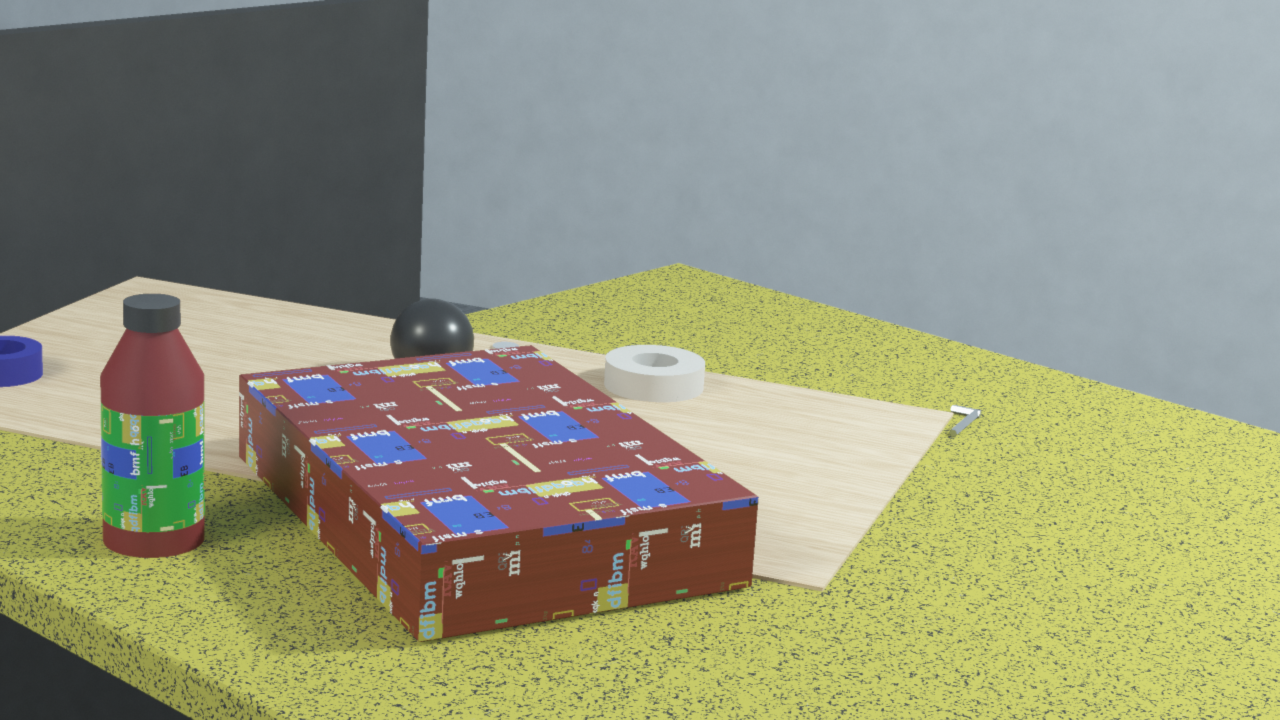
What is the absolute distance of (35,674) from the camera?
1.832 metres

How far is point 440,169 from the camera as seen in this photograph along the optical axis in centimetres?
400.6

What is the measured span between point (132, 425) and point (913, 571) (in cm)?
43.4

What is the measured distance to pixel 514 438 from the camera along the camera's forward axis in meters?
1.226

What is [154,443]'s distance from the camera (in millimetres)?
1157

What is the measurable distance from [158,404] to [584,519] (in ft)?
0.771

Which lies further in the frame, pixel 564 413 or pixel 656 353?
pixel 656 353

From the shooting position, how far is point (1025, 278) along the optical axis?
12.016 ft

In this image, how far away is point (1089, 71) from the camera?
3.534 meters

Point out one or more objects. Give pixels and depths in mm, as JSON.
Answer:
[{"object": "bottle", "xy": [152, 435], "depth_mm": 1155}, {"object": "hex key", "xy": [966, 420], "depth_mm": 1461}]

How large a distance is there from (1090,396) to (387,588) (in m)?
0.624

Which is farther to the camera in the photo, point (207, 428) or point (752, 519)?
point (207, 428)

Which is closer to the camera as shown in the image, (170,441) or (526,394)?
(170,441)

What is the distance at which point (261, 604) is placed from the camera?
112.8cm

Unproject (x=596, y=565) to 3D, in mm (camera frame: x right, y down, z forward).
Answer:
(-22, 106, 1127)

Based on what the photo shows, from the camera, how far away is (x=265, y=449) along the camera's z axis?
4.184 feet

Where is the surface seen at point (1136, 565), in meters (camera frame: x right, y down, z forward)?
(0.284, 0.117, 1.249)

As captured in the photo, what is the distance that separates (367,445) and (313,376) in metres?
0.123
